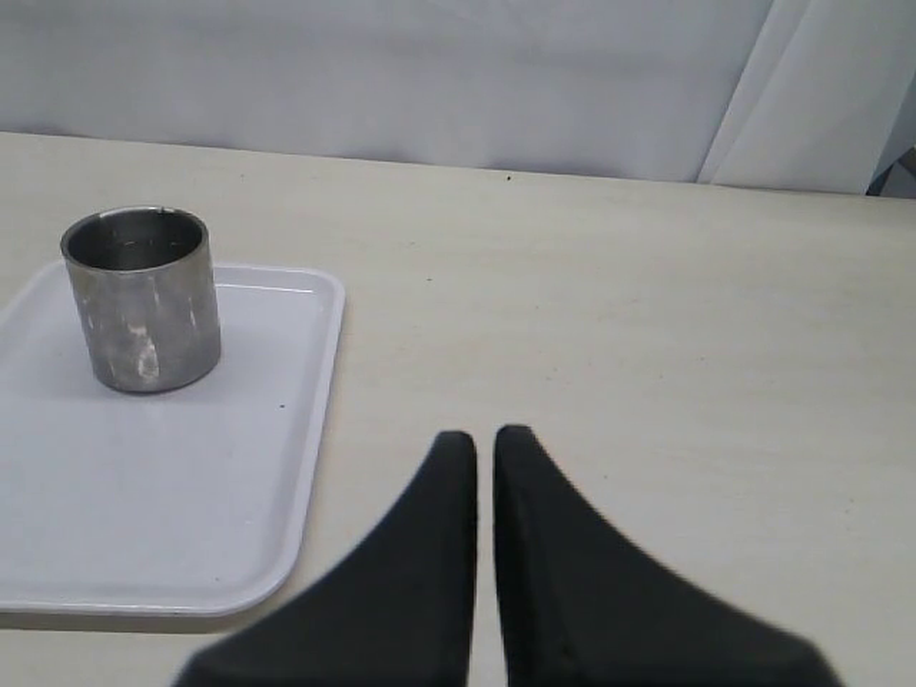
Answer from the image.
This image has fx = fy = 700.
- Need the cup near [139, 299]'s length. Tell me briefly.
- 108 millimetres.
- What depth would a depth sensor at the camera report for the tray near [142, 501]? Tell me briefly.
- Close to 340 millimetres.
- i need the depth for the cup near [139, 299]
Tell me briefly.
- About 372 millimetres.
